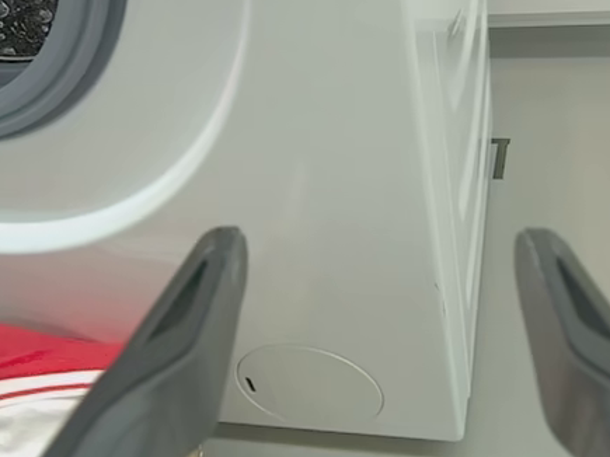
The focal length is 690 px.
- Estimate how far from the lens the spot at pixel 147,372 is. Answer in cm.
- Looks like 8.4 centimetres.
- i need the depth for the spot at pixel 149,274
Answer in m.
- Roughly 0.426 metres.
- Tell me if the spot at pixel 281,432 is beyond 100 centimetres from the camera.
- nope
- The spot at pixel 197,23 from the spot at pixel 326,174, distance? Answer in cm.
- Roughly 9.5 centimetres.
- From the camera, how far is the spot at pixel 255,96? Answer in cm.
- I'd estimate 33.1 centimetres.
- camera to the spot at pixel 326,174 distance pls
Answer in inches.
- I'd estimate 13.7 inches.
